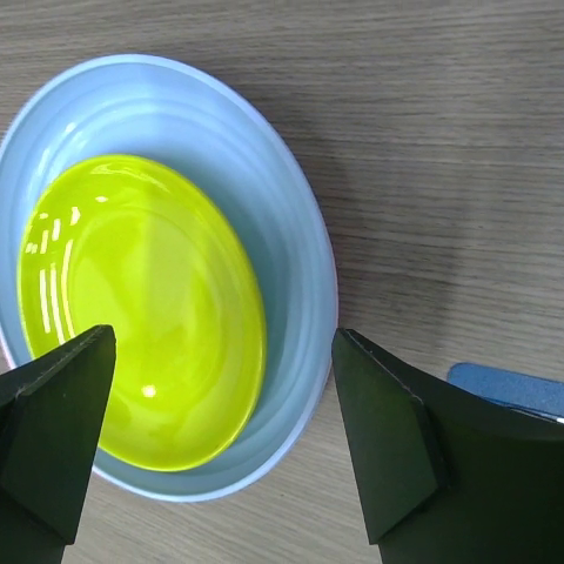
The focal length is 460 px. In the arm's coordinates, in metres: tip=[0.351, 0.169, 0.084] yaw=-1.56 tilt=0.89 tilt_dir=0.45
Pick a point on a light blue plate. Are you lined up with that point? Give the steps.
Light blue plate: pixel (155, 108)
Going straight down, the gripper lands at: (262, 321)
Offset right in the image ≈ -0.054 m
Offset up in the image ≈ 0.089 m
Image right, in the arm's axes = (cos(yaw), sin(yaw)) = (cos(-1.56), sin(-1.56)) = (0.011, -1.000)
Image up, in the arm's axes = (-sin(yaw), cos(yaw)) = (1.000, 0.011)
Move = offset right * image right + offset up * image up = -0.054 * (0.011, -1.000) + 0.089 * (1.000, 0.011) = (0.088, 0.055) m
Goal = tip + move = (0.351, 0.169) + (0.088, 0.055) = (0.439, 0.224) m
Distance to move = sqrt(0.088^2 + 0.055^2) = 0.104 m
Lined up (within 0.02 m)? 0.104 >= 0.02, so no
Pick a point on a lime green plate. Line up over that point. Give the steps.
Lime green plate: pixel (129, 249)
Going straight down, the gripper lands at: (262, 321)
Offset right in the image ≈ -0.075 m
Offset up in the image ≈ 0.027 m
Image right, in the arm's axes = (cos(yaw), sin(yaw)) = (cos(-1.56), sin(-1.56)) = (0.011, -1.000)
Image up, in the arm's axes = (-sin(yaw), cos(yaw)) = (1.000, 0.011)
Move = offset right * image right + offset up * image up = -0.075 * (0.011, -1.000) + 0.027 * (1.000, 0.011) = (0.026, 0.075) m
Goal = tip + move = (0.351, 0.169) + (0.026, 0.075) = (0.377, 0.244) m
Distance to move = sqrt(0.026^2 + 0.075^2) = 0.079 m
Lined up to begin with (within 0.02 m)? 0.079 >= 0.02, so no
